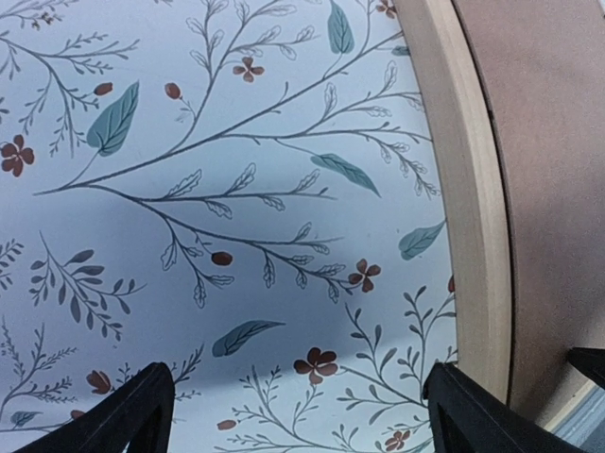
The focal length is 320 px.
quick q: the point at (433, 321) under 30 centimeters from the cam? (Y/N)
Y.
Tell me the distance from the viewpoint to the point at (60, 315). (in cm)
Depth: 10.6 centimeters.
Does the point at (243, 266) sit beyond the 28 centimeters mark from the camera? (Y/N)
N.
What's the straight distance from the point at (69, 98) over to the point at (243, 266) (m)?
Roughly 0.105 meters.
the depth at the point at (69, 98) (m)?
I'd estimate 0.106 meters.
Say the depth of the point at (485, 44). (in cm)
Looks like 13.0 centimeters.
